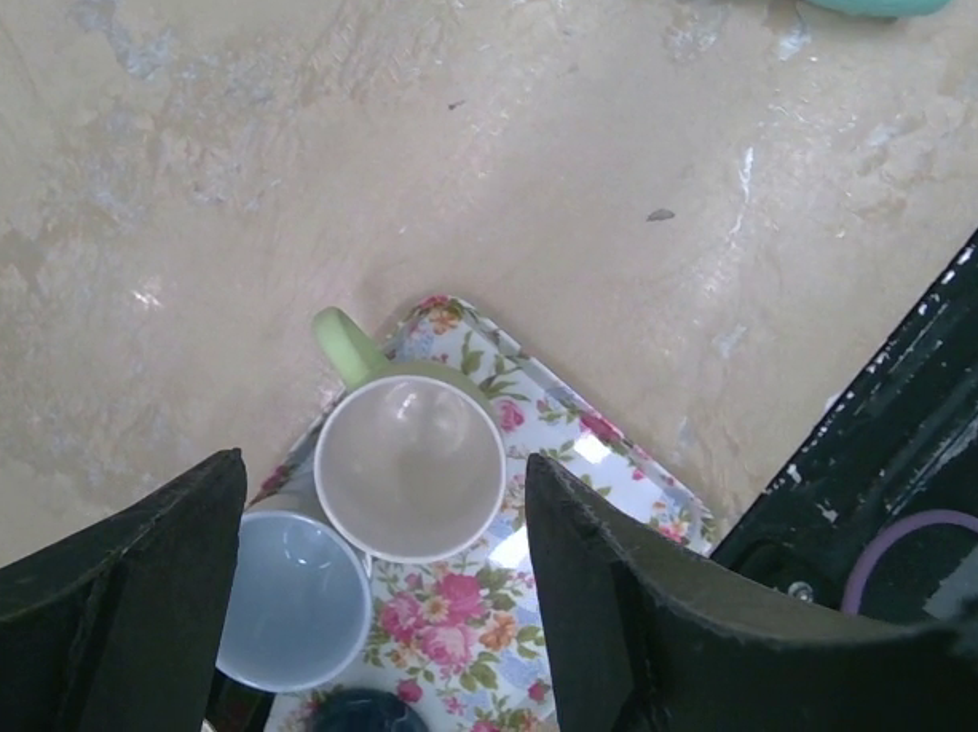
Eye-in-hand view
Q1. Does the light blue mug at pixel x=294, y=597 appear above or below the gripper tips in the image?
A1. In the image, the light blue mug at pixel x=294, y=597 is below the gripper tips.

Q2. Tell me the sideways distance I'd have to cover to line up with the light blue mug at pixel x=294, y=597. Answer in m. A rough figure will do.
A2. Lining my fingers up with the light blue mug at pixel x=294, y=597 takes a sideways move of 0.05 m left.

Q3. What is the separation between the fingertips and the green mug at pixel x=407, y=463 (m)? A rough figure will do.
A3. The distance separating the green mug at pixel x=407, y=463 from the fingertips is 0.16 m.

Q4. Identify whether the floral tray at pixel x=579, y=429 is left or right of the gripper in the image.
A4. The side of the gripper that the floral tray at pixel x=579, y=429 is on is the right.

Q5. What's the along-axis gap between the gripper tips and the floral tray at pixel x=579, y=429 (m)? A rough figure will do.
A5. To be level with the floral tray at pixel x=579, y=429, the gripper must still advance 0.14 m.

